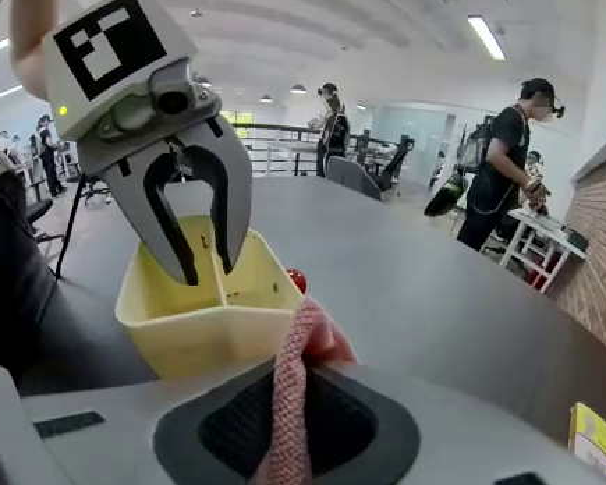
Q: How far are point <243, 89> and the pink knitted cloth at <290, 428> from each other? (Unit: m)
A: My estimate is 6.159 m.
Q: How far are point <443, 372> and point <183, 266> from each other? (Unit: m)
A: My estimate is 0.261 m.
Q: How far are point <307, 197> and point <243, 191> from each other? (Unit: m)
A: My estimate is 0.517 m.
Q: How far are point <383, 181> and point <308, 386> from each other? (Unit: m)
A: My estimate is 3.357 m.
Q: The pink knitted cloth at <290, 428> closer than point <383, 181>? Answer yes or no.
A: yes
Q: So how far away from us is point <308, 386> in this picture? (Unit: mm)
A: Approximately 84 mm.
